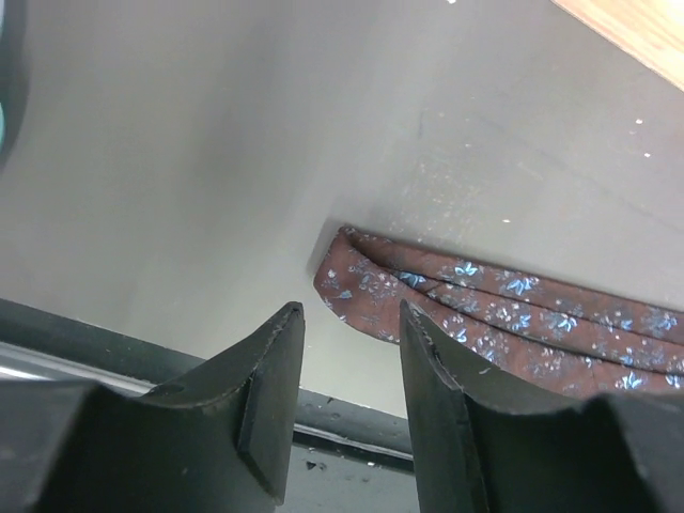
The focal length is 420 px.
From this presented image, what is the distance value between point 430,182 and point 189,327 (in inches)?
6.14

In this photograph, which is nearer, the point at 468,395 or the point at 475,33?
the point at 468,395

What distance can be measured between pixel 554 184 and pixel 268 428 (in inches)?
8.65

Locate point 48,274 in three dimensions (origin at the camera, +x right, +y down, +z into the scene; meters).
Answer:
(-0.153, 0.009, 0.212)

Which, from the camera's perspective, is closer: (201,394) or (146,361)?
(201,394)

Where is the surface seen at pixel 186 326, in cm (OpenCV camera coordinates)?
(-9.0, 3.9, 23.2)

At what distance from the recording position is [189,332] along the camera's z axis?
234 mm

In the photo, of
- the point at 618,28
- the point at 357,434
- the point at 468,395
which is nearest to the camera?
the point at 468,395

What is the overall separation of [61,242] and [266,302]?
0.107 metres

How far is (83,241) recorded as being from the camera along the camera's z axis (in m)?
0.209

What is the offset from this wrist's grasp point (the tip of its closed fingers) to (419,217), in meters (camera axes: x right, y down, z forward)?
(0.039, -0.041, 0.085)

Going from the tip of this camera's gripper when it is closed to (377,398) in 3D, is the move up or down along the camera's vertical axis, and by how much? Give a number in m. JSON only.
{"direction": "down", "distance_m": 0.071}

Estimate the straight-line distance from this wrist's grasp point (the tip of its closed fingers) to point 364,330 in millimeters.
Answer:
72

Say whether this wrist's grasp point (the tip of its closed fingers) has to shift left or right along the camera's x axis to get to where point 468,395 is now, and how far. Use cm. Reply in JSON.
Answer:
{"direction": "right", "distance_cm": 1.8}

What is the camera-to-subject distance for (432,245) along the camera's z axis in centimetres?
24.1

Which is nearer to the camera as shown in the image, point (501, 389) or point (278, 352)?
point (501, 389)

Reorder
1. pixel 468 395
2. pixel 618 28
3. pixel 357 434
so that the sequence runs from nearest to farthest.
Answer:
1. pixel 468 395
2. pixel 618 28
3. pixel 357 434

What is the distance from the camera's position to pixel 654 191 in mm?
252

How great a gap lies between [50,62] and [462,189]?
8.17 inches

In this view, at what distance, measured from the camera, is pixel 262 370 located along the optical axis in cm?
8.6

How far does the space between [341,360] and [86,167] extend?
171 millimetres

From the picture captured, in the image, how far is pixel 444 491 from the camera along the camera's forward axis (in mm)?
74

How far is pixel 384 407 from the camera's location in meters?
0.271

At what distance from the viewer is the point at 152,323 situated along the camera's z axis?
229mm

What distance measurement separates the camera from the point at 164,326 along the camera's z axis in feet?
0.755

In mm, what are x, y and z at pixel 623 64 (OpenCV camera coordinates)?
(150, -105, 225)
